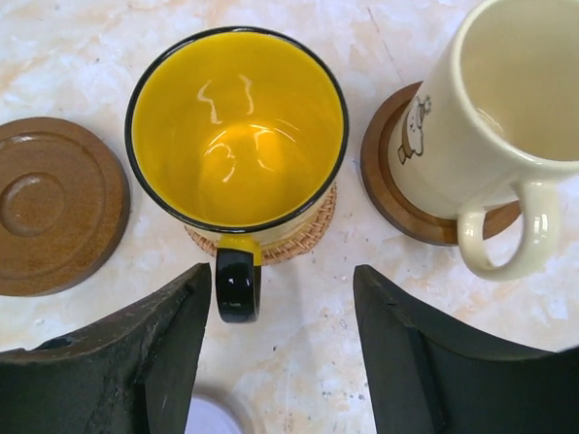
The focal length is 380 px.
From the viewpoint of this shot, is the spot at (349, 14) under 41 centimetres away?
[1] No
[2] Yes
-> [2]
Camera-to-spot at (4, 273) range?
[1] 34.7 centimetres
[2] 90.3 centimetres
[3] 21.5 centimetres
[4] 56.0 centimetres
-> [3]
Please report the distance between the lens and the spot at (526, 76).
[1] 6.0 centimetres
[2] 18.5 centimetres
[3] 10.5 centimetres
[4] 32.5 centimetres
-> [2]
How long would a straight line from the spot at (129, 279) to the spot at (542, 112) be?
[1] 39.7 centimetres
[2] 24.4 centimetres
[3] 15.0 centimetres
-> [2]
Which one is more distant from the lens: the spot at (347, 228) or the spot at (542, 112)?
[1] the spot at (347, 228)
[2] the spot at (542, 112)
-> [1]
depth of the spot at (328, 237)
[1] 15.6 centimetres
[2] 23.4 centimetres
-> [2]
